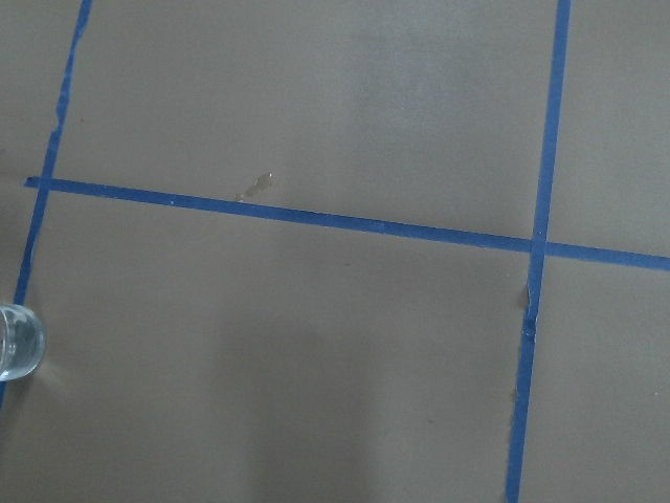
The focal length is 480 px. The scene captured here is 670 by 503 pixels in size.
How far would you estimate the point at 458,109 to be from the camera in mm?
382

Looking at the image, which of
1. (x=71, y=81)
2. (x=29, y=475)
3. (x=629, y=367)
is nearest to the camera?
(x=629, y=367)

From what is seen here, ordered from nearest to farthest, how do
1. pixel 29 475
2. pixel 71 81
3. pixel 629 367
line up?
pixel 629 367
pixel 29 475
pixel 71 81

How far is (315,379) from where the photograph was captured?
0.368 m

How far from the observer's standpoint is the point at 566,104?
37.5cm

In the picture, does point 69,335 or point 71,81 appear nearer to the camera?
point 69,335

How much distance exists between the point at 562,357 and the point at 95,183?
392 mm

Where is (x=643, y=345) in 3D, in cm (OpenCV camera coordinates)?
(22.3, 6.9, 35.1)

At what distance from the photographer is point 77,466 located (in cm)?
37.6

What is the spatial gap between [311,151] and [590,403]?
0.282m

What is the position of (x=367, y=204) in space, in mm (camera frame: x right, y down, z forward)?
(25, -35, 380)

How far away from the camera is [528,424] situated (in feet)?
1.151

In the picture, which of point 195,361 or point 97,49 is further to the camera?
point 97,49

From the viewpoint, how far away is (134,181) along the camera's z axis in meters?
0.399

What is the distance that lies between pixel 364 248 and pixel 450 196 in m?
0.078

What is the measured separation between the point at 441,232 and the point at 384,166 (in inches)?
2.69

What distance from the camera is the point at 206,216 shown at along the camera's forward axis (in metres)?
0.390

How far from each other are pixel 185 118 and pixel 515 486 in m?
0.380

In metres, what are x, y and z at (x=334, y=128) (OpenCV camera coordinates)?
(-0.001, -0.098, 0.389)

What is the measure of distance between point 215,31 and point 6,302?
0.283m

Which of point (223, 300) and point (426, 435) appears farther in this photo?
point (223, 300)

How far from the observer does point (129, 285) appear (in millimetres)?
389

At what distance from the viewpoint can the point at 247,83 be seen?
1.313 ft
